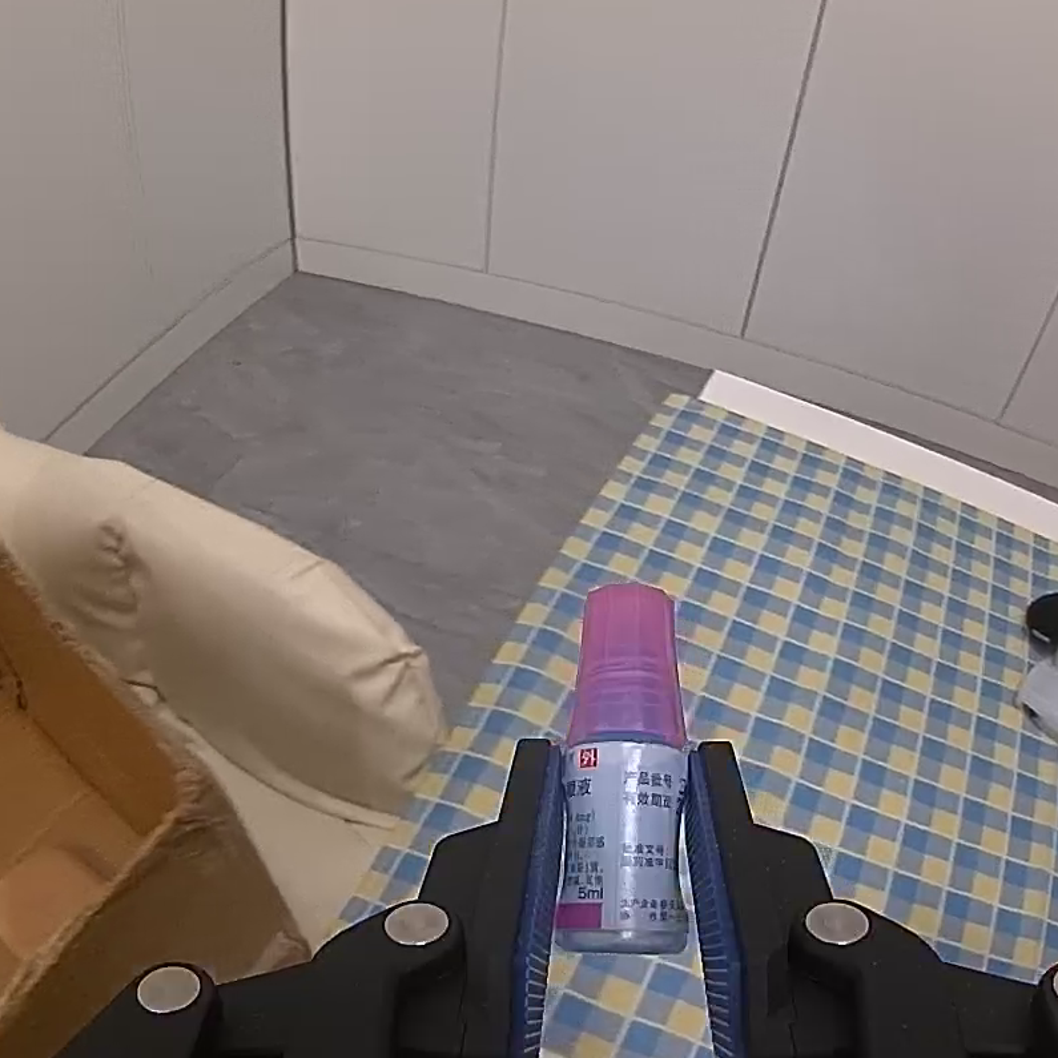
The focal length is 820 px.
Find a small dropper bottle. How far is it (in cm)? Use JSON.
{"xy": [626, 795], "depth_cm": 10.7}
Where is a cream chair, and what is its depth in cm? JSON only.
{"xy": [194, 595], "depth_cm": 33.0}
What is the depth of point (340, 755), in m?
0.353
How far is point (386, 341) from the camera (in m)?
1.360
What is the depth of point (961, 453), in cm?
135.6
